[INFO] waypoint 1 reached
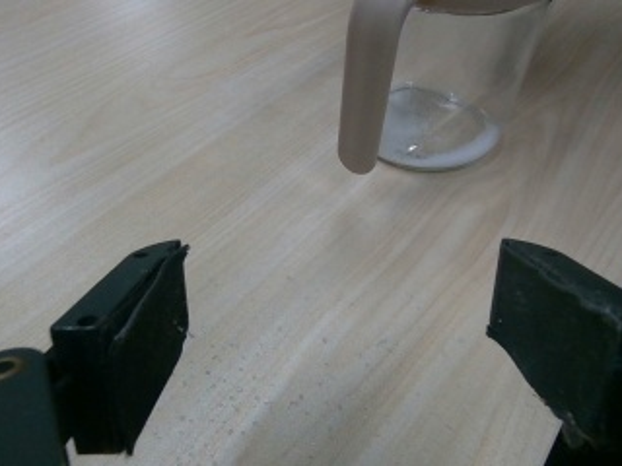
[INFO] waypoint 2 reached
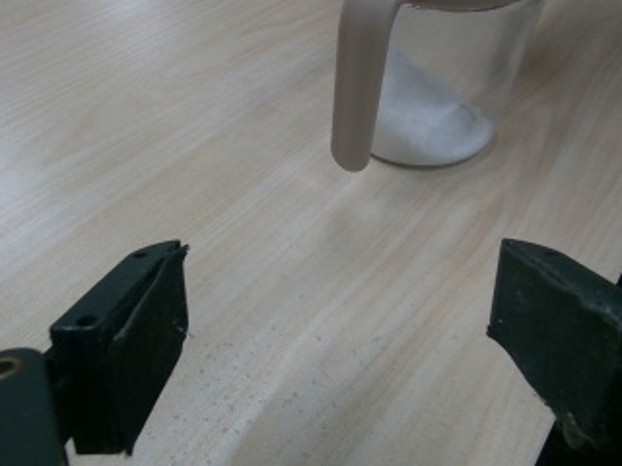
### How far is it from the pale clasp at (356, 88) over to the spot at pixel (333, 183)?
6.0 centimetres

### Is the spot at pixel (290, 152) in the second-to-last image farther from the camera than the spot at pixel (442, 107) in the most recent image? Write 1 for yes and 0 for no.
1

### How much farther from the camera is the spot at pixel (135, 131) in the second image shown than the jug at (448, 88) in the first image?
5.1 centimetres

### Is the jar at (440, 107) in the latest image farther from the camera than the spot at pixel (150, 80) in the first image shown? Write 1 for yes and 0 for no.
0

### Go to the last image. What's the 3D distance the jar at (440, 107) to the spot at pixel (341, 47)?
6.0 centimetres

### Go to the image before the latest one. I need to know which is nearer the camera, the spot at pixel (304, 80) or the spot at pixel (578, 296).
the spot at pixel (578, 296)

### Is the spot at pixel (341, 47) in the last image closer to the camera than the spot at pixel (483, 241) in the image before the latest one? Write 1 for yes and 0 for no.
1

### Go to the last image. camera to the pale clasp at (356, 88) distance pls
14.4 centimetres

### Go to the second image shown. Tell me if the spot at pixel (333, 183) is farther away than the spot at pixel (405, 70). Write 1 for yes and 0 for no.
1

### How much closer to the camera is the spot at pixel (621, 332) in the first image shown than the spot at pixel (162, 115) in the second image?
16.7 centimetres

